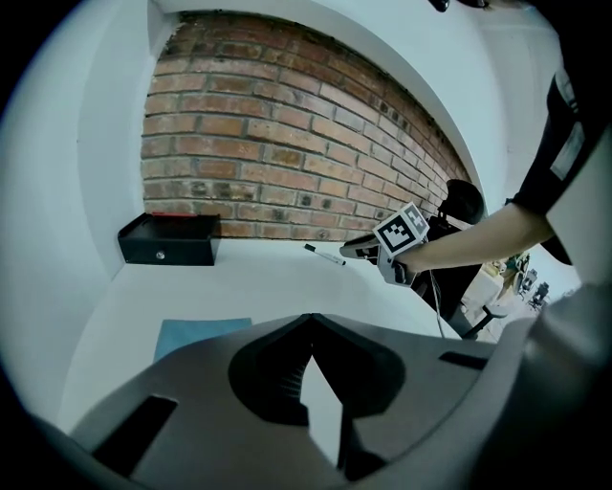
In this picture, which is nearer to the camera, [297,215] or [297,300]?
[297,300]

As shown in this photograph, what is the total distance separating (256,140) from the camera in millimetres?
328

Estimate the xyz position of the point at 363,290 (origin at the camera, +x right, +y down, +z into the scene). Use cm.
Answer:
(14.6, 12.4, 36.0)

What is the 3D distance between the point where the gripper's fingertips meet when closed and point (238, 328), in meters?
0.16

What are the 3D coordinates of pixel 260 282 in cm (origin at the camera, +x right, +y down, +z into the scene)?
(-10.6, 8.6, 30.5)

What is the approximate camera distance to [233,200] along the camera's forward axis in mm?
383

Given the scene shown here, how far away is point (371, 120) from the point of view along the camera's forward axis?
1.292 ft

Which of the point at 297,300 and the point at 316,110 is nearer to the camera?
the point at 297,300

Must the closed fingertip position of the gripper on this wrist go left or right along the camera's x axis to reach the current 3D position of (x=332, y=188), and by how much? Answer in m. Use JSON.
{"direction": "right", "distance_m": 0.074}

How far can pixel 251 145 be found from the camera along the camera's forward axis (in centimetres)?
33.0

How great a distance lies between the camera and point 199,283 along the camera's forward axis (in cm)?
25.2

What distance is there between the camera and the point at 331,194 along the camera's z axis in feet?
1.60

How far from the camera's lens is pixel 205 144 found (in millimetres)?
282

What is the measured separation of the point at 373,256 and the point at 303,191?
29.3 centimetres

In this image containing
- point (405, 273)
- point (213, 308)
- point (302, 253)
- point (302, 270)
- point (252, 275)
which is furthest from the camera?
point (302, 253)

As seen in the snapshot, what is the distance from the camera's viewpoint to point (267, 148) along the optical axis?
1.145 ft

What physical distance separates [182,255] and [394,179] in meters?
0.79

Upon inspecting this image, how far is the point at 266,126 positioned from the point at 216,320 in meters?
0.46

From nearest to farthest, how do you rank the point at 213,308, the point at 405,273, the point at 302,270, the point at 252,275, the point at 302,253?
1. the point at 213,308
2. the point at 405,273
3. the point at 252,275
4. the point at 302,270
5. the point at 302,253

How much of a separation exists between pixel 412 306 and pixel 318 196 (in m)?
0.44

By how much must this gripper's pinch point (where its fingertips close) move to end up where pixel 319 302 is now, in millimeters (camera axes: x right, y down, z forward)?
(16, 72, 183)

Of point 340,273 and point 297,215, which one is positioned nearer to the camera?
point 340,273

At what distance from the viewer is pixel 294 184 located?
0.43 m

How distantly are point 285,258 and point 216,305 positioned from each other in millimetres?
221

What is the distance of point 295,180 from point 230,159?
0.19m

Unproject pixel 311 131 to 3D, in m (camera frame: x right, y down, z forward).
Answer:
(0.008, -0.330, 0.363)

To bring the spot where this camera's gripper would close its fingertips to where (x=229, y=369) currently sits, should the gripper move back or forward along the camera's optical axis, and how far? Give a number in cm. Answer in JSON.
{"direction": "back", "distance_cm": 7.4}
